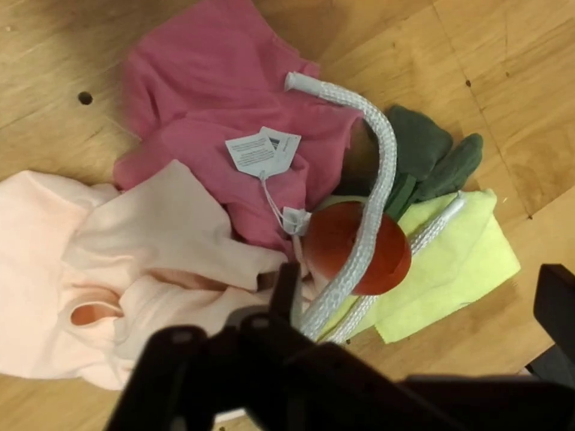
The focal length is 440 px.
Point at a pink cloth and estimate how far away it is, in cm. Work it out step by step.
Pixel: (204, 114)
Endpoints: (124, 68), (342, 161)
Size in pixels = √((342 − 124)² + (161 − 68)²) = 237 px
Physical size ≈ 17.5 cm
Distance = focal length × physical size / size in pixels = 440 × 17.5 / 237 = 32.5 cm
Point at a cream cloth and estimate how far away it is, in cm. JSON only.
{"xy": [12, 269], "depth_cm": 32.7}
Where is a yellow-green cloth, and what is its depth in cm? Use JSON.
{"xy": [462, 264], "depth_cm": 37.7}
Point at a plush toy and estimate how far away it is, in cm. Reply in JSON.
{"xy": [393, 258], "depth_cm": 31.1}
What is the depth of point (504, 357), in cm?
47.0
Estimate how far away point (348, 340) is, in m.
0.419
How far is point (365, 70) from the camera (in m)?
0.383
